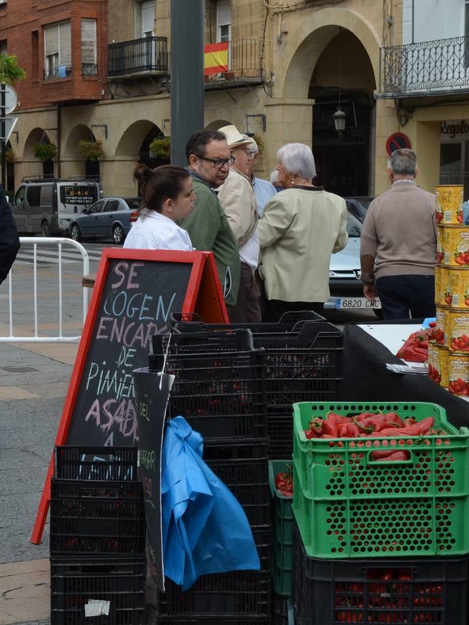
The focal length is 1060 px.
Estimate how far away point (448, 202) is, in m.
4.32
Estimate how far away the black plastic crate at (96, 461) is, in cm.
396.3
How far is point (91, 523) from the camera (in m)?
3.88
